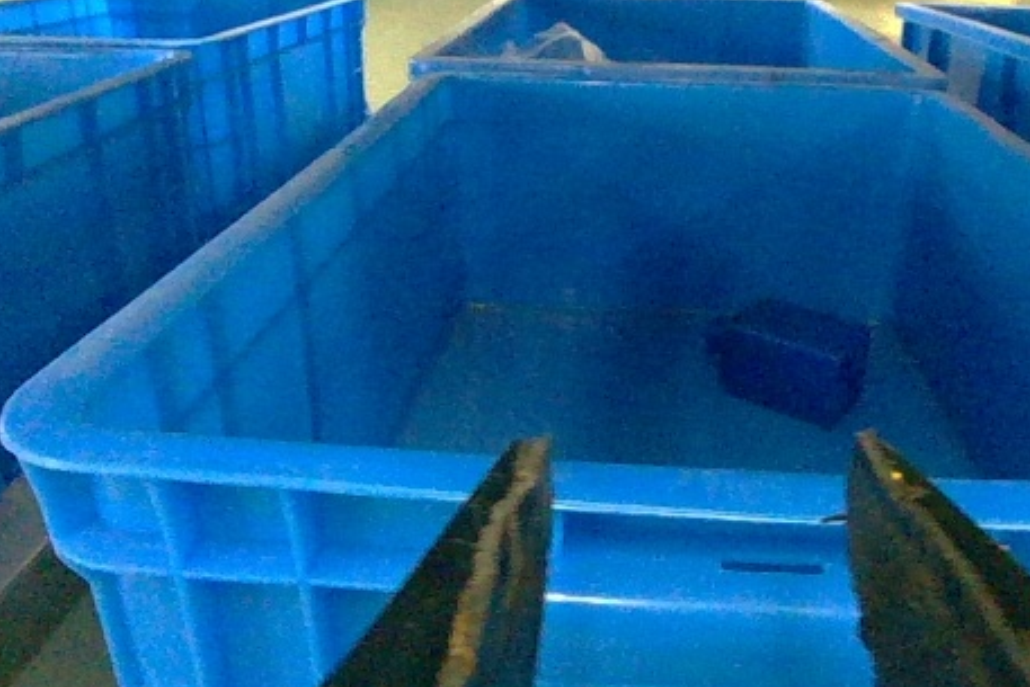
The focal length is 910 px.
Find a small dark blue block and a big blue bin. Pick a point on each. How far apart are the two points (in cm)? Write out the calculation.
Small dark blue block: at (792, 357), depth ≈ 48.4 cm
Big blue bin: at (623, 489), depth ≈ 17.2 cm
Gap across the image ≈ 9.2 cm
Depth gap = 48.4 − 17.2 = 31.2 cm
Straight-line distance = √(gap across the image² + depth gap²) = √(9.2² + 31.2²) = 32.5 cm
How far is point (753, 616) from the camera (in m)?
0.174
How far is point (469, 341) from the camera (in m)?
0.567
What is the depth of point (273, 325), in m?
0.301
